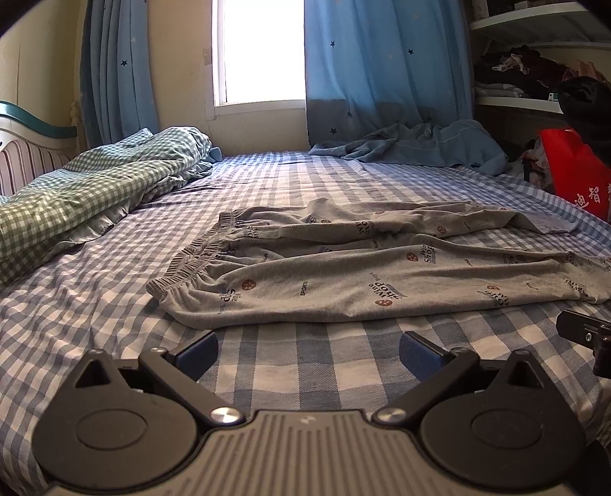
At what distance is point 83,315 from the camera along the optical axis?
0.259m

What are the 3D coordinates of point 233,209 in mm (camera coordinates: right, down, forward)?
(-162, -117, 583)

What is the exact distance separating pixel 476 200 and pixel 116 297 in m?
0.775

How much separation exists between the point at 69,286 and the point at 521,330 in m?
0.579

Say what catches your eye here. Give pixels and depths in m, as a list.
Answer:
- elastic waistband (191, 259): 0.356 m
- green checked duvet (76, 190): 0.488 m
- checked bed sheet (305, 366): 0.210 m

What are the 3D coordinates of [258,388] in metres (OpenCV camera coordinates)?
(-0.037, 0.090, 0.189)

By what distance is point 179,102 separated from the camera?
1207 millimetres

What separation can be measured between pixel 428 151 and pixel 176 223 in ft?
3.630

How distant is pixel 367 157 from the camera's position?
106.3cm

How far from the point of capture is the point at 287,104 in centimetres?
128.6

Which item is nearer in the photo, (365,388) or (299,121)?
(365,388)

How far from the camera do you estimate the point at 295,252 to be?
1.249 ft

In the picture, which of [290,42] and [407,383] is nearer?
[407,383]

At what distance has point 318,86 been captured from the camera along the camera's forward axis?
1248 mm

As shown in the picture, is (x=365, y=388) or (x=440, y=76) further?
(x=440, y=76)

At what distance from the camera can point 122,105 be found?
103.4 centimetres

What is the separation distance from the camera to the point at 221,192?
2.346 ft

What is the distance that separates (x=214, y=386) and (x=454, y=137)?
1.408 m
